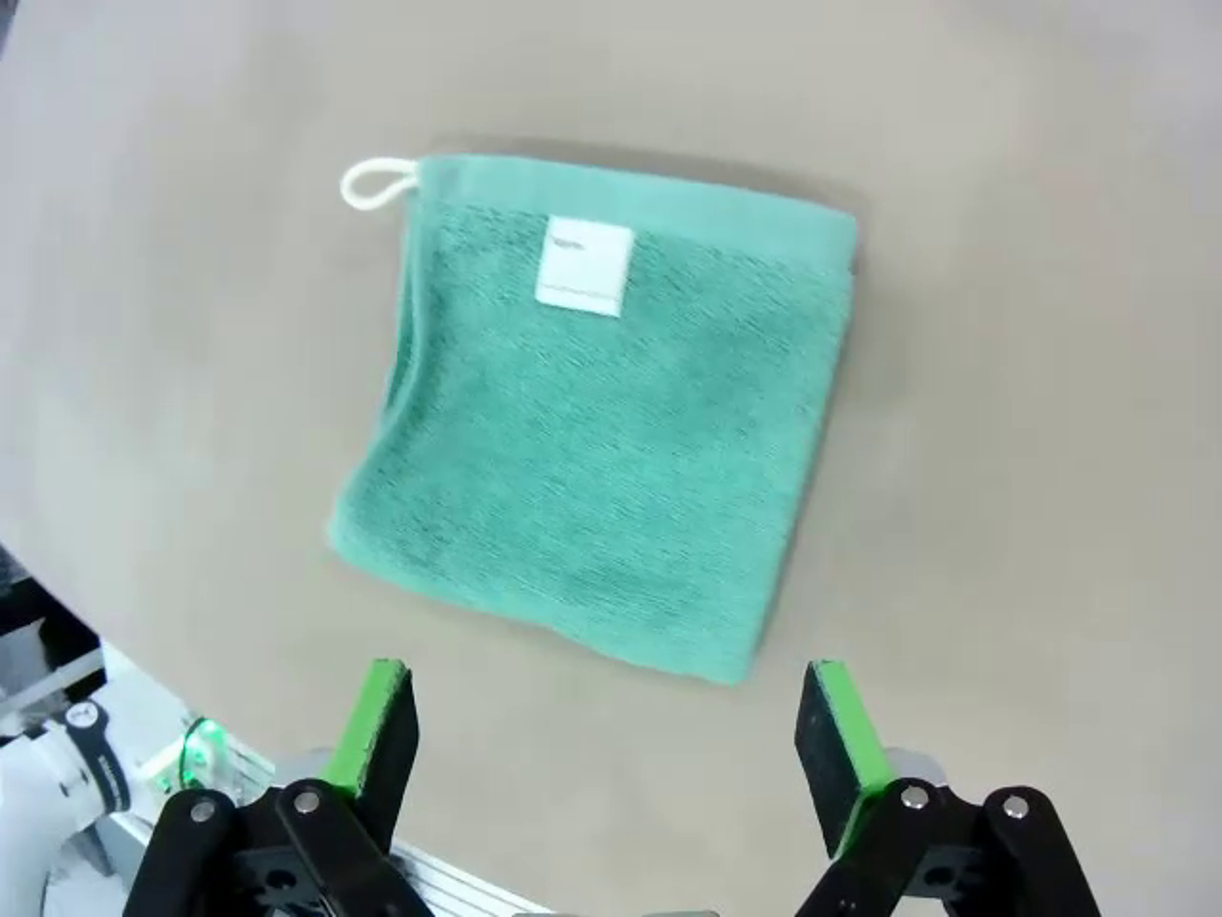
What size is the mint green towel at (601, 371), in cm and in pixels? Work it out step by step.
Physical size ≈ 17.0 cm
Endpoints: (541, 623), (648, 177)
Apparent size = √((648 - 541)² + (623 - 177)²) = 459 px
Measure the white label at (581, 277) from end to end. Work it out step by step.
Physical size ≈ 3.1 cm
Endpoints: (576, 308), (592, 221)
Apparent size = √((592 - 576)² + (308 - 221)²) = 88 px
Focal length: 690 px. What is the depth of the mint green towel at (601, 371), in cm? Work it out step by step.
Distance from the camera = focal length × physical size / apparent size = 690 × 17.0 / 459 = 25.6 cm
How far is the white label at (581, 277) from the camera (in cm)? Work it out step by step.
Distance from the camera = focal length × physical size / apparent size = 690 × 3.1 / 88 = 24.3 cm
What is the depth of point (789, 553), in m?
0.252
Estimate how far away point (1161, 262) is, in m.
0.185
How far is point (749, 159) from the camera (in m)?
0.227
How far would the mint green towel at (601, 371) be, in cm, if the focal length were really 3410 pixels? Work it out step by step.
Distance from the camera = focal length × physical size / apparent size = 3410 × 17.0 / 459 = 126.3 cm
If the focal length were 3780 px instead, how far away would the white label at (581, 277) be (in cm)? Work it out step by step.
Distance from the camera = focal length × physical size / apparent size = 3780 × 3.1 / 88 = 133.2 cm
